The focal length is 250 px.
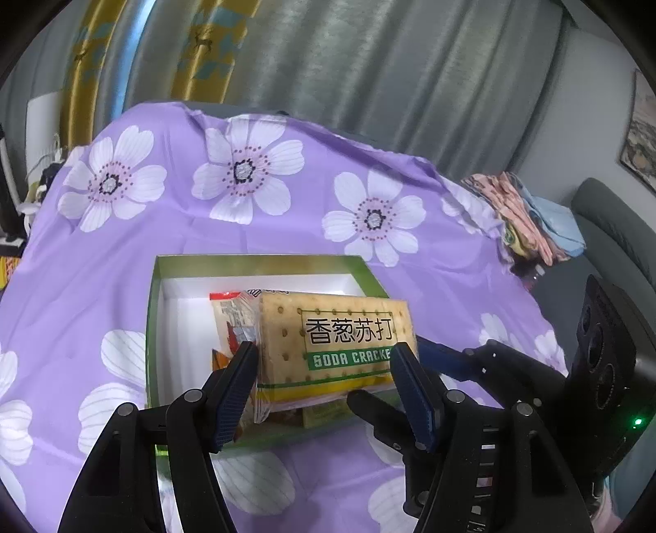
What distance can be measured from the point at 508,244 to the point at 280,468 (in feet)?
2.560

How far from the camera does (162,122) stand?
0.346 meters

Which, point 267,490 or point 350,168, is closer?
point 267,490

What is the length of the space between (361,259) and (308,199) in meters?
0.213

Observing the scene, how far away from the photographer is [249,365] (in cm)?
10.0

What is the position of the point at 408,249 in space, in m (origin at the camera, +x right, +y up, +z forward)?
(0.189, 0.071, 0.552)

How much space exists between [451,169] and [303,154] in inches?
36.55

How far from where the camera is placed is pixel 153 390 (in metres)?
0.143

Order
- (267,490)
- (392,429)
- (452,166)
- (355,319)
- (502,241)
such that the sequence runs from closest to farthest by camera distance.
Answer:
(392,429), (355,319), (267,490), (502,241), (452,166)

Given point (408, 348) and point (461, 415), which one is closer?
point (461, 415)

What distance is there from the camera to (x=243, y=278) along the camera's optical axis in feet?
0.975

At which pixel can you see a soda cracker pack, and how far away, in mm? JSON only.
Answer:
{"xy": [336, 340], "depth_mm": 125}

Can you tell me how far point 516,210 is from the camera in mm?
590

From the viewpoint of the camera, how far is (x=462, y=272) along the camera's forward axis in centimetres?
56.6

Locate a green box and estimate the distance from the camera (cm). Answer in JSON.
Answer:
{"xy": [153, 328], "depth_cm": 18.4}

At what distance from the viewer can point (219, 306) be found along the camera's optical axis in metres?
0.283

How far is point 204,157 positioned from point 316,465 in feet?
1.633

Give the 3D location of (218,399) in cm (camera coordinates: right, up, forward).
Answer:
(-3.6, -4.0, 7.2)

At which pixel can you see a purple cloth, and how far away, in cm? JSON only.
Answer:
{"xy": [287, 230], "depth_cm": 49.3}

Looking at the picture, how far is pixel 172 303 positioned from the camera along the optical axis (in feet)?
0.877
